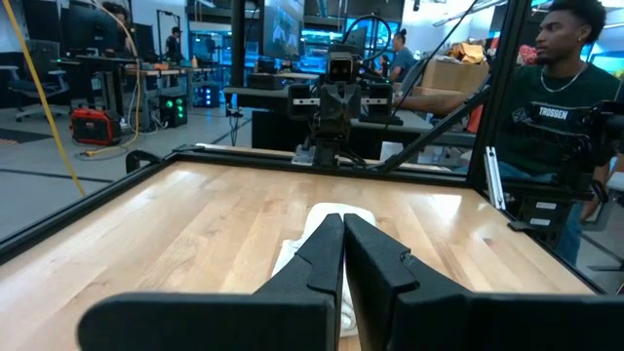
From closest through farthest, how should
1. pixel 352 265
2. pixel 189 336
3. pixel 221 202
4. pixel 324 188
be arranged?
pixel 189 336
pixel 352 265
pixel 221 202
pixel 324 188

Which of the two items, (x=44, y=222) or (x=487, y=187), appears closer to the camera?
(x=44, y=222)

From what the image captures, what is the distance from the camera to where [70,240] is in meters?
0.428

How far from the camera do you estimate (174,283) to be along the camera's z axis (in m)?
0.361

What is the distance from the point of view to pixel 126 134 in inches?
153.47

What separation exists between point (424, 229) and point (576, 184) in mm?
477

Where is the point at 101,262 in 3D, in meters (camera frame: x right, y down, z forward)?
(-0.264, 0.104, 0.387)

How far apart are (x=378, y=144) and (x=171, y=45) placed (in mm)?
4298

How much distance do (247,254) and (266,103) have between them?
799mm

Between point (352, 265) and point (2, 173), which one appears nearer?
point (352, 265)

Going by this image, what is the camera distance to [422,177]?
74.7 centimetres

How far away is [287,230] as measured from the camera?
49.3 cm

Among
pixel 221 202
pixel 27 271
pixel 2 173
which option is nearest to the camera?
pixel 27 271

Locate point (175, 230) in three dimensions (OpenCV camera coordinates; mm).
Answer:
(-209, 77, 471)

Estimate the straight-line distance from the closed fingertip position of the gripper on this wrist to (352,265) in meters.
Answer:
0.016

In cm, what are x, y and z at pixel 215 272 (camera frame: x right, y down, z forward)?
(-12.1, 11.4, 38.4)

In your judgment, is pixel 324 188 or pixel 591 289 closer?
pixel 591 289

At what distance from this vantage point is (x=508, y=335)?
0.036m

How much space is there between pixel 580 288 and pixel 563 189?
429 mm

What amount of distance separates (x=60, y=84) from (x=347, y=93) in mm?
4729

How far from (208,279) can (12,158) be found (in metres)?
3.924

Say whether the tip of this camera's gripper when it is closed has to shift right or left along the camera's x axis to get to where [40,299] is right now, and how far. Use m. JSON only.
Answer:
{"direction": "left", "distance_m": 0.294}

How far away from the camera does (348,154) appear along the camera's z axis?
0.792 metres

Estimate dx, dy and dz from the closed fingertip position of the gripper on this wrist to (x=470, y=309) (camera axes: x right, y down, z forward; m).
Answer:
(0.009, -0.003, -0.072)

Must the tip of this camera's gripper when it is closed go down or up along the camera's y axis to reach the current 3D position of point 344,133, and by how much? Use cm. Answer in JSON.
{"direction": "up", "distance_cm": 12.7}

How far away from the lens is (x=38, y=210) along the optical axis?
2.156m

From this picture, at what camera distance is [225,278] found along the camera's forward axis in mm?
376
